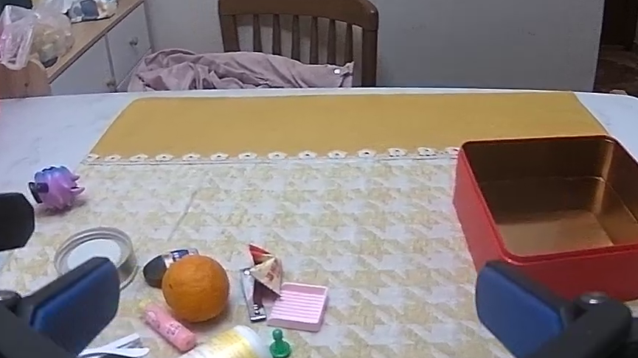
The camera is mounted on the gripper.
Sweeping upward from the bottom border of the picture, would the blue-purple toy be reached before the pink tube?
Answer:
No
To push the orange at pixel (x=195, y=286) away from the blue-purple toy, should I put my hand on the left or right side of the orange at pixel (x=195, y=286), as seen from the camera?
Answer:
Left
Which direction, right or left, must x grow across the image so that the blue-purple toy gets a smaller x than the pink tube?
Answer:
Right
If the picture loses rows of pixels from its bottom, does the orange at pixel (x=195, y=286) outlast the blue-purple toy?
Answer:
No
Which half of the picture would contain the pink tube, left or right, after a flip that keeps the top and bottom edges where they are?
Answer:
Right
